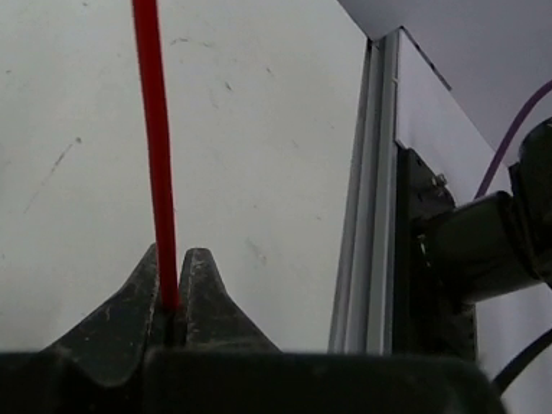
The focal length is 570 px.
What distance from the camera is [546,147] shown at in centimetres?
33.5

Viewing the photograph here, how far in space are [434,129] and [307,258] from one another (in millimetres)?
299

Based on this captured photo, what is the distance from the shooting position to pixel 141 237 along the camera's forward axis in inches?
8.45

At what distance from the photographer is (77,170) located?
7.96 inches

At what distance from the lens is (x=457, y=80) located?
2.062 feet

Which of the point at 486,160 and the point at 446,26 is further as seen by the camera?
the point at 486,160

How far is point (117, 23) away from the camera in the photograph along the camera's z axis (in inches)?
10.03

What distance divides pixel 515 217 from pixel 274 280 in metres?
0.169

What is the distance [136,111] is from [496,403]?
0.224 meters

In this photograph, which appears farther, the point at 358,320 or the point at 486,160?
the point at 486,160

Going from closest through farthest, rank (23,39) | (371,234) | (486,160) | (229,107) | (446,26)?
1. (23,39)
2. (229,107)
3. (371,234)
4. (446,26)
5. (486,160)

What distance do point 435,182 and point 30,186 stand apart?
34.8 cm

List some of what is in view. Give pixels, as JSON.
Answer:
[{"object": "thin red cable", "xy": [141, 61]}]

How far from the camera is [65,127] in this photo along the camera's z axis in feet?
0.674

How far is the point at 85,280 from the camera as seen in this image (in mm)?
187

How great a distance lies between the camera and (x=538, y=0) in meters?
0.559

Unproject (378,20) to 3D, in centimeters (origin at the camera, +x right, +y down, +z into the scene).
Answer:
(10.2, -18.8, 58.5)

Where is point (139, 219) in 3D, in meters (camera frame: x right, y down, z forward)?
(-0.053, 0.005, 0.217)
